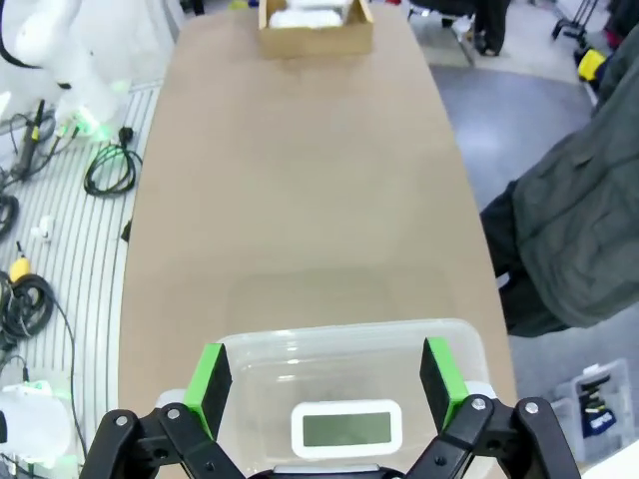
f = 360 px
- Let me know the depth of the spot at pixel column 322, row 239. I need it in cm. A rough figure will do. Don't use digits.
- fifty-six centimetres
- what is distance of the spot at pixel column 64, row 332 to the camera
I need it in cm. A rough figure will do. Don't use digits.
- sixty-two centimetres
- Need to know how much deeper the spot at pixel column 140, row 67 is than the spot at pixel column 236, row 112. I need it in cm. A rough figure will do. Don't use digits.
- one hundred ten centimetres
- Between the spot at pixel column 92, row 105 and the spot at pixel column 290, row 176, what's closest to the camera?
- the spot at pixel column 290, row 176
